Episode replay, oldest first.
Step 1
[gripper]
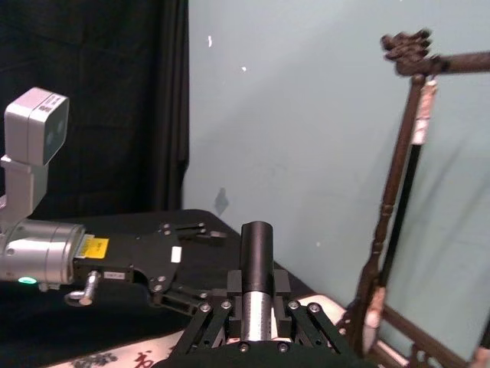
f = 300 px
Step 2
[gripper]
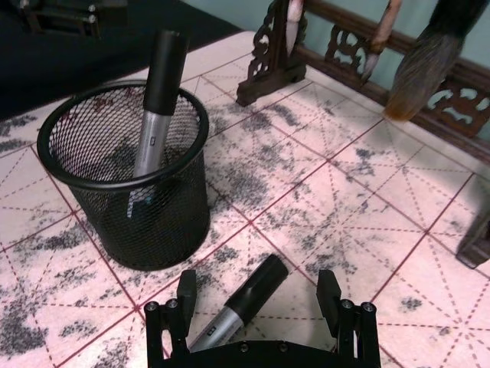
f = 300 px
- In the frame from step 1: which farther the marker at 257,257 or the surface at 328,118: the surface at 328,118
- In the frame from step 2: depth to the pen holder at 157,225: 17.4 cm
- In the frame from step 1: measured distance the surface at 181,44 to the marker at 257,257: 84.1 cm
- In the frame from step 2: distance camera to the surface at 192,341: 18.2 cm
